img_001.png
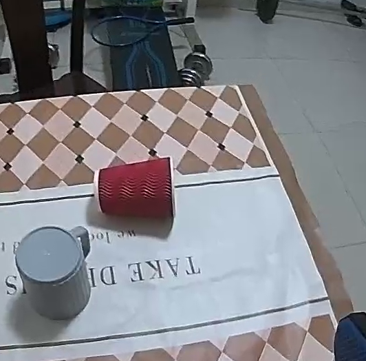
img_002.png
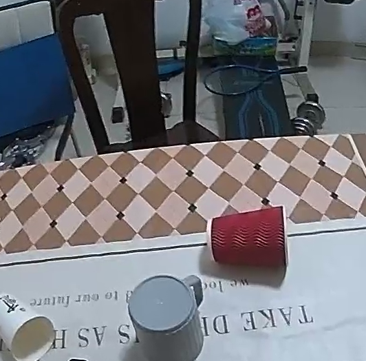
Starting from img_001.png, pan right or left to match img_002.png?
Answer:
left
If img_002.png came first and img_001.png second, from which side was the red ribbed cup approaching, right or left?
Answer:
right
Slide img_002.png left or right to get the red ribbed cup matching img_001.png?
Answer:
left
